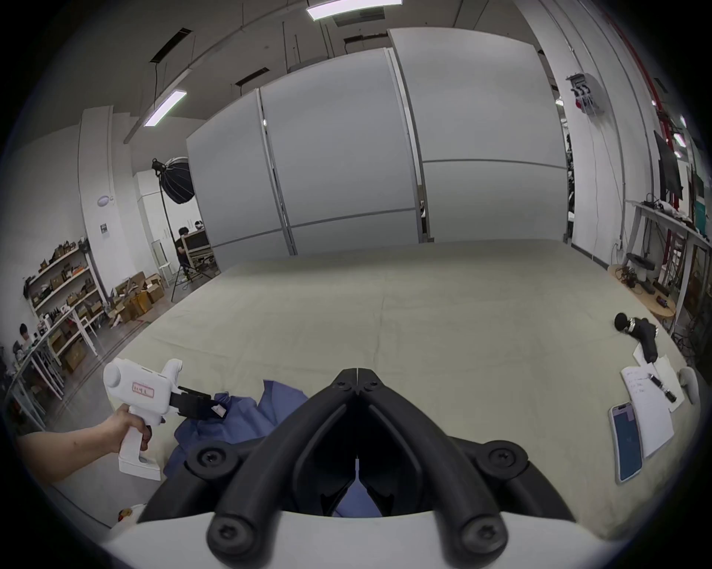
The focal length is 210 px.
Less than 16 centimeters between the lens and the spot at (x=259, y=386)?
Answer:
no
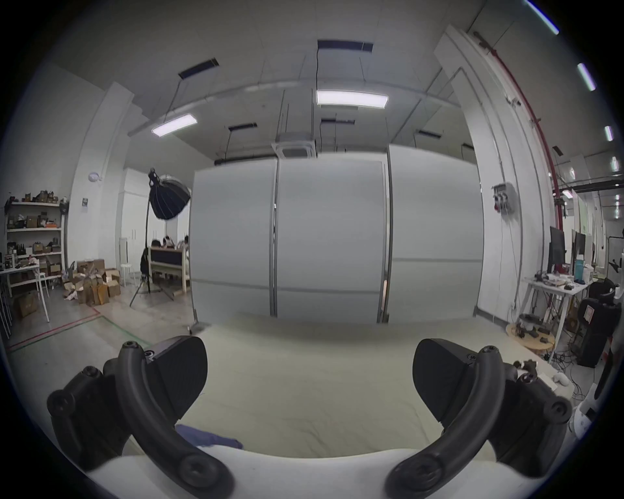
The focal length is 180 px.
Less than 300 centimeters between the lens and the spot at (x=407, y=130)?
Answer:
no
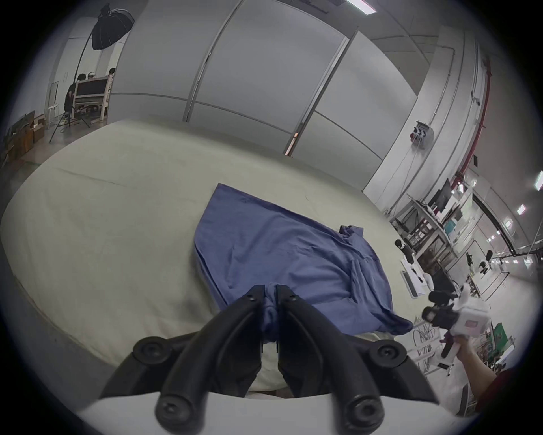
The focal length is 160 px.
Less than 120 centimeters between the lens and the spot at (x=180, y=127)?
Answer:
yes
